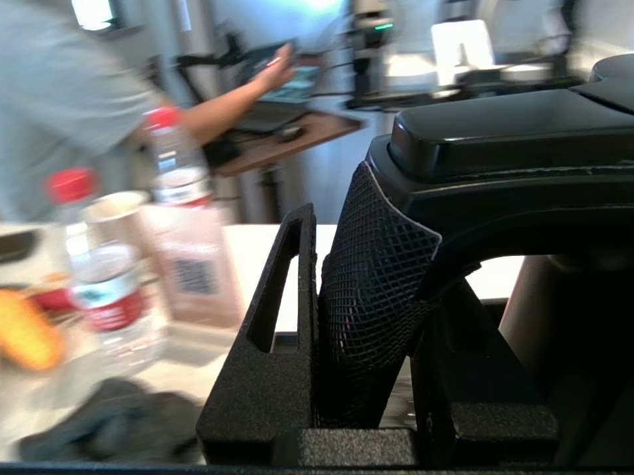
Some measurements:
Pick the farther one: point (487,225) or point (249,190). Point (249,190)
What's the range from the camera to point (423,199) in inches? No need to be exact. 3 inches
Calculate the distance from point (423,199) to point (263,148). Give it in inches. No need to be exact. 48 inches
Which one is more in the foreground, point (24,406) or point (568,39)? Point (24,406)
